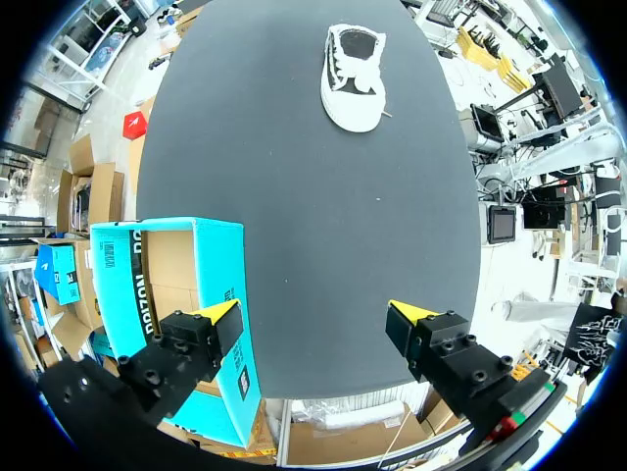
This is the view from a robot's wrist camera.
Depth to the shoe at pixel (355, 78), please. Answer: ~24.7 cm
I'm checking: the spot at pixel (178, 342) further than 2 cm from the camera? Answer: yep
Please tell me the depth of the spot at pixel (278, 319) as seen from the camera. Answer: ~31.5 cm
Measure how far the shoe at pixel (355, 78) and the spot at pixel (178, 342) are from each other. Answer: ~35.0 cm
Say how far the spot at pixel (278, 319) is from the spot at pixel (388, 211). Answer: ~25.0 cm
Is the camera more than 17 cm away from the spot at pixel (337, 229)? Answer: yep
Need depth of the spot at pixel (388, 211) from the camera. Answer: ~31.8 cm
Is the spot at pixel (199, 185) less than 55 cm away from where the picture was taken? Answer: yep
